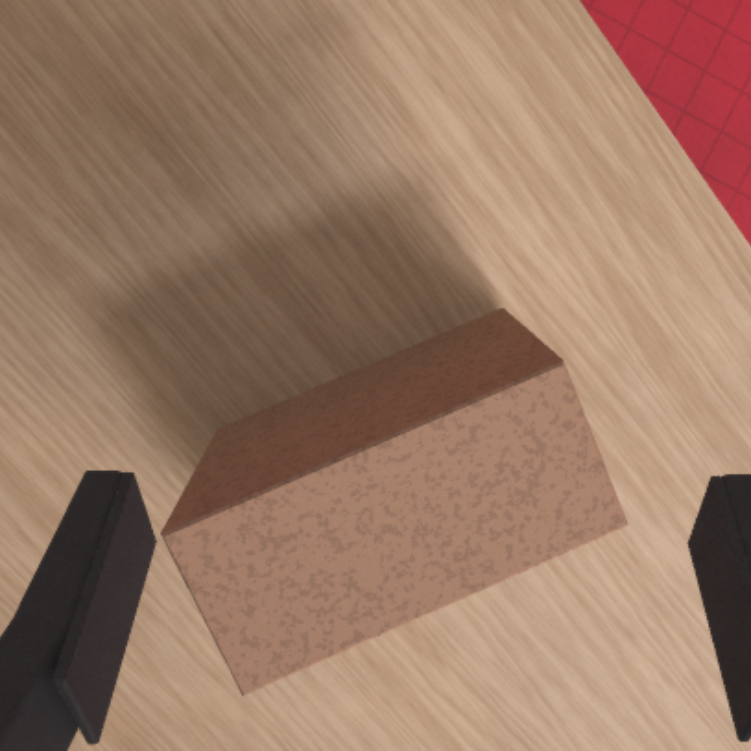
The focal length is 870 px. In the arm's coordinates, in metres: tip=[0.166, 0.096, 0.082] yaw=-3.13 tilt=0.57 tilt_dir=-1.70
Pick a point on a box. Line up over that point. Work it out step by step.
Box: at (388, 497)
Where the gripper would land: (386, 327)
Gap right in the image ≈ -0.003 m
Gap up in the image ≈ -0.025 m
Image right, in the arm's axes = (cos(yaw), sin(yaw)) = (cos(-3.13), sin(-3.13)) = (-1.000, -0.012)
Image up, in the arm's axes = (-sin(yaw), cos(yaw)) = (0.012, -1.000)
Move = gap right × image right + gap up × image up = -0.003 × (-1.000, -0.012) + (-0.025) × (0.012, -1.000) = (0.003, 0.025) m
Target = tip + move = (0.166, 0.096) + (0.003, 0.025) = (0.169, 0.121) m
Distance to move = √(0.003² + 0.025²) = 0.025 m
Lined up before moving (within 0.02 m)? 0.025 ≥ 0.02, so no
